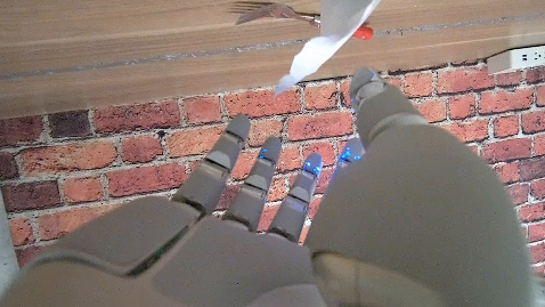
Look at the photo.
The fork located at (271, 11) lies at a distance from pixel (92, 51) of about 22.2 cm.
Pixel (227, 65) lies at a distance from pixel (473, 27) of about 42.3 cm.
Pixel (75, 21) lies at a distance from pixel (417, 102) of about 70.9 cm.
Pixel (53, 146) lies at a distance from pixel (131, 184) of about 17.7 cm.
